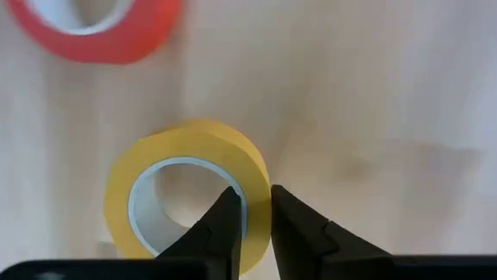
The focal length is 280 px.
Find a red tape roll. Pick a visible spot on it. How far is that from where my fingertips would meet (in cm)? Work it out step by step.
Where the fingertips would meet: pixel (261, 203), depth ≈ 10.9 cm
Red tape roll: pixel (117, 41), depth ≈ 10.6 cm
Forward = object depth − fingertip depth = 10.6 − 10.9 = -0.3 cm
Right of the fingertips ≈ -5.5 cm
Down from the fingertips ≈ -6.2 cm
Total distance = √(forward² + right² + down²) = √((-0.3)² + (-5.5)² + (-6.2)²) = 8.3 cm
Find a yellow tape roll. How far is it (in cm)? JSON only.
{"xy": [203, 143], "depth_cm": 9.7}
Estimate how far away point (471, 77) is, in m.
0.11
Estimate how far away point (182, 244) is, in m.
0.06
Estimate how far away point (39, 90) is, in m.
0.13
